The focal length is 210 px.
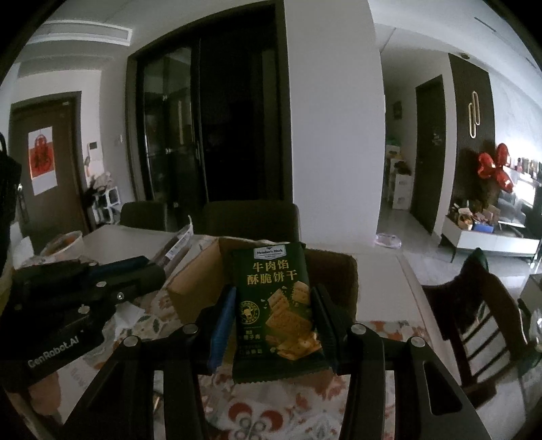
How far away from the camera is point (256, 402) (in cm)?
22.2

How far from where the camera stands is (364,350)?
0.200 ft

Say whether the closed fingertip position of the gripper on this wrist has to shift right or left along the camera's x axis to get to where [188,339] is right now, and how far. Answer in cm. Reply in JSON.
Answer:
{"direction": "left", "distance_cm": 3.4}

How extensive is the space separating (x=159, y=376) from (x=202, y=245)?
48.0cm

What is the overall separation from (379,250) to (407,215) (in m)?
2.872

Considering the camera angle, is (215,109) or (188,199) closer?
(215,109)

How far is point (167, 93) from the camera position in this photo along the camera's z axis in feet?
4.406

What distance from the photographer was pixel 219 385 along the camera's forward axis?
247mm

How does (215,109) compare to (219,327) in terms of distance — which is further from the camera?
(215,109)

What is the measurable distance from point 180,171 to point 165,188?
271 millimetres

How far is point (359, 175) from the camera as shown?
1.216 metres

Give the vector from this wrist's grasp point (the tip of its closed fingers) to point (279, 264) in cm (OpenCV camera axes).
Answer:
(0.3, -1.7, 0.1)

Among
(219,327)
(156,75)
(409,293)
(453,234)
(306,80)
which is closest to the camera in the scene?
(219,327)

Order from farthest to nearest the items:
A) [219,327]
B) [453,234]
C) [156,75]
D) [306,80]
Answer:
[453,234], [156,75], [306,80], [219,327]

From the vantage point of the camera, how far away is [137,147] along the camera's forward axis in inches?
62.10

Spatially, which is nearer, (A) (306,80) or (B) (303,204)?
(A) (306,80)

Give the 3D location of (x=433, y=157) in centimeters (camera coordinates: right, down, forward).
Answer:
(212.9, -101.0, 206.5)

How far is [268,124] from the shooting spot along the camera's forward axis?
1345 millimetres

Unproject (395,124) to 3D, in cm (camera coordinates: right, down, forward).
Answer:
(238.4, -213.5, 319.6)

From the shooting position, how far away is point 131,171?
1610 millimetres

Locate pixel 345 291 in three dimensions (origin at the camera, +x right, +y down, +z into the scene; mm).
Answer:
(107, 89, 296)

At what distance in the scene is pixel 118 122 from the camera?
4.646ft

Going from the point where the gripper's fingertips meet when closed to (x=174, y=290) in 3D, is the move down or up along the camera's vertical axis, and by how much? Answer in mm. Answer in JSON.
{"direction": "down", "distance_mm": 36}

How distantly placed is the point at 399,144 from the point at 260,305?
13.700ft

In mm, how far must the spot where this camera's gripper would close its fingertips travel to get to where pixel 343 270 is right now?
197

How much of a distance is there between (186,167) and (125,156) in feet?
2.391

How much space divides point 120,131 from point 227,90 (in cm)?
117.5
